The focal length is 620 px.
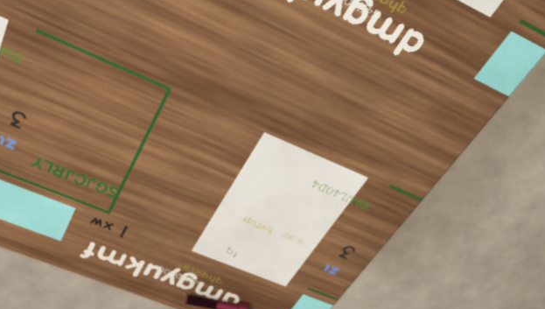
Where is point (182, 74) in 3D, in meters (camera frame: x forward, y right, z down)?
(0.354, -0.052, -0.046)

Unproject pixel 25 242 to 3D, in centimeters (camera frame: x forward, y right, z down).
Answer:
(42.8, -17.0, 6.0)

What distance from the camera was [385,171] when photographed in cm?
39.3

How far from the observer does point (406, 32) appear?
34.0cm

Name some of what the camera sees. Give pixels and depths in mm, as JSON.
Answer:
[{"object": "bolt", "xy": [220, 305], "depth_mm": 451}]

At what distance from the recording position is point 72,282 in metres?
1.68

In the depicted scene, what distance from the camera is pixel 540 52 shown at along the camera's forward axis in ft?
1.14

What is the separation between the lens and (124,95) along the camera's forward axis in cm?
36.2

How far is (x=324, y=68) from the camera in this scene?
0.35 m

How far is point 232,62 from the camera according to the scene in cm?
35.0

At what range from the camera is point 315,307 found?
0.46 meters
